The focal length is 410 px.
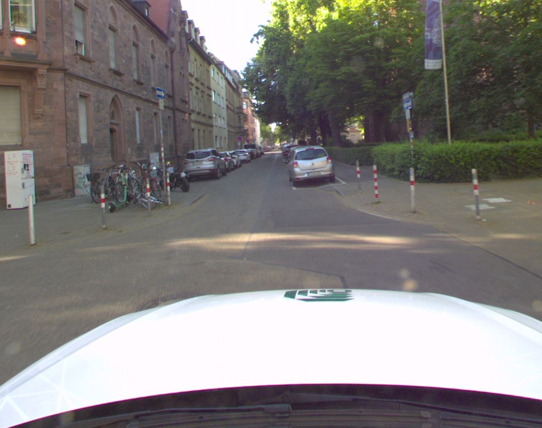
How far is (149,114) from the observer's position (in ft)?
83.4

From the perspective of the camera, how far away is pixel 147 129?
81.8ft

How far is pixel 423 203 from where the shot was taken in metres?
9.62

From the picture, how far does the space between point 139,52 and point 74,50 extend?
7.90m

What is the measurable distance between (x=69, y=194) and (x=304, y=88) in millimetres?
17837

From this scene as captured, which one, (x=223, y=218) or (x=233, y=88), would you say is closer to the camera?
(x=223, y=218)

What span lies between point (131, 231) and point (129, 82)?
595 inches

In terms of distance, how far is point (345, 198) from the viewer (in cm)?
1172

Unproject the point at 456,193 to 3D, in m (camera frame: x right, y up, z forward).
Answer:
(4.78, 0.49, 10.24)

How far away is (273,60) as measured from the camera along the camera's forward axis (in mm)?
32186

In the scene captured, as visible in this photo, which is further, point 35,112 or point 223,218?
point 35,112

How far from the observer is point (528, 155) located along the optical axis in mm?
11866

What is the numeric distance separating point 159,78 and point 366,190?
2010 centimetres

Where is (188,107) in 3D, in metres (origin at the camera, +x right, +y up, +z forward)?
(-6.85, 8.84, 34.69)

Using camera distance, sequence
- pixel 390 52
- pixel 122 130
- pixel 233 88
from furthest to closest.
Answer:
1. pixel 233 88
2. pixel 390 52
3. pixel 122 130

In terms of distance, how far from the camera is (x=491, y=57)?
1359cm

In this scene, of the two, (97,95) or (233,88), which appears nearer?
(97,95)

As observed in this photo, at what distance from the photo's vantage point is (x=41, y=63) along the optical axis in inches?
538

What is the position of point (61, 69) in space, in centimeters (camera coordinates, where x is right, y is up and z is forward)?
(-741, 510, 1489)

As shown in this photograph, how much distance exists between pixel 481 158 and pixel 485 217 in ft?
16.6

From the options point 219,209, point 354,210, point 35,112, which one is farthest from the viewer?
point 35,112

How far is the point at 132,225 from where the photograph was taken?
1009 centimetres

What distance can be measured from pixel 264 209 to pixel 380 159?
7.72m
